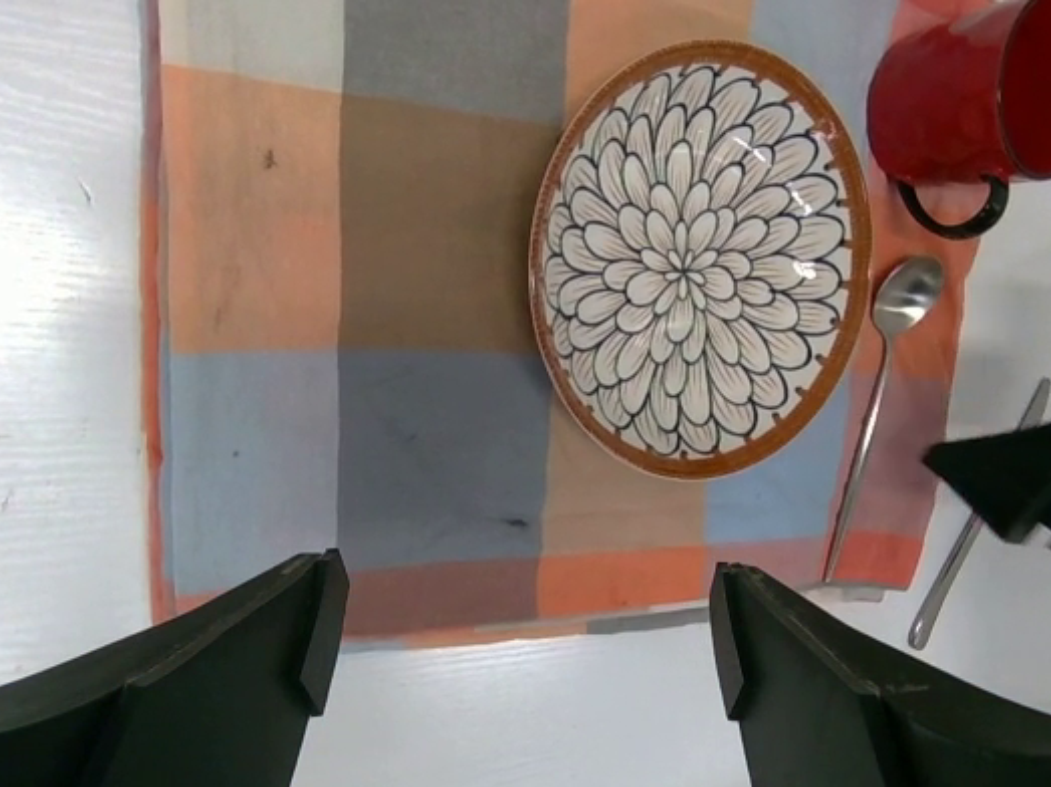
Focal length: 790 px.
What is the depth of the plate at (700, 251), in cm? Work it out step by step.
Physical span: about 20.3 cm
Opposite edges: (699, 43), (699, 476)
Span in the image = 476 - 43 = 433 px
Distance = focal length * physical span / span in the image = 790 * 20.3 / 433 = 37.0 cm
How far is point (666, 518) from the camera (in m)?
0.438
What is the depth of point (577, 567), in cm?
41.9
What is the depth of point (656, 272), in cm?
39.9
